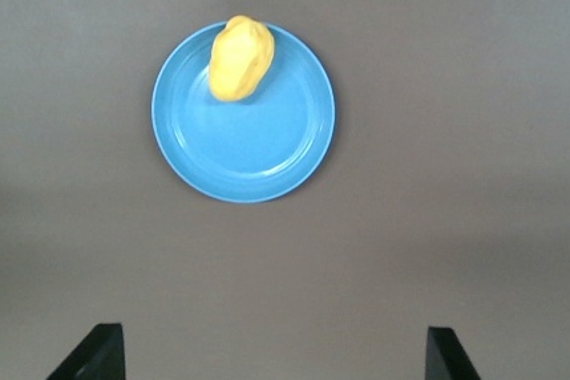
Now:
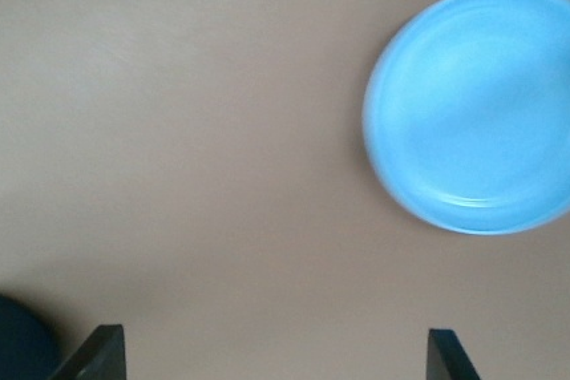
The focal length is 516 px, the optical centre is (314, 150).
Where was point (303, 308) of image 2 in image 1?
[63, 209]
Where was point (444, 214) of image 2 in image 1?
[187, 170]
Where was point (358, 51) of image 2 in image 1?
[171, 32]
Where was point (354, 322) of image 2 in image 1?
[97, 234]
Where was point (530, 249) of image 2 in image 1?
[243, 224]
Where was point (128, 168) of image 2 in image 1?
out of view
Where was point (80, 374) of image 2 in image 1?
on the gripper
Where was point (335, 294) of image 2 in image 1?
[91, 206]
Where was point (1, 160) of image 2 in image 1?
out of view
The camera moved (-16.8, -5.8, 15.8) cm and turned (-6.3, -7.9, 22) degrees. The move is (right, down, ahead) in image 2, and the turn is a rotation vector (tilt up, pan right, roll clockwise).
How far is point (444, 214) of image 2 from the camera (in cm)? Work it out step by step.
In image 1: (187, 170)
Lens distortion: small
With the camera's turn undone = (187, 170) rotated by (6.3, 7.9, -22) degrees = (265, 146)
Parallax in x = 265 - 444 = -179 px
Pixels from centre = 265 - 314 = -49 px
Depth = (focal length * move right - pixels from centre * move ahead) / parallax = (516 * (-16.8) - (-49) * 15.8) / (-179) = (-8668.8 - (-774.2)) / (-179) = -7894.6 / (-179) = 44.1 cm
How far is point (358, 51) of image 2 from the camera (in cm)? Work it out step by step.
In image 1: (171, 32)
Lens distortion: small
With the camera's turn undone = (171, 32) rotated by (6.3, 7.9, -22) degrees = (197, 26)
Parallax in x = 197 - 358 = -161 px
Pixels from centre = 197 - 314 = -117 px
Depth = (focal length * move right - pixels from centre * move ahead) / parallax = (516 * (-16.8) - (-117) * 15.8) / (-161) = (-8668.8 - (-1848.6)) / (-161) = -6820.2 / (-161) = 42.4 cm
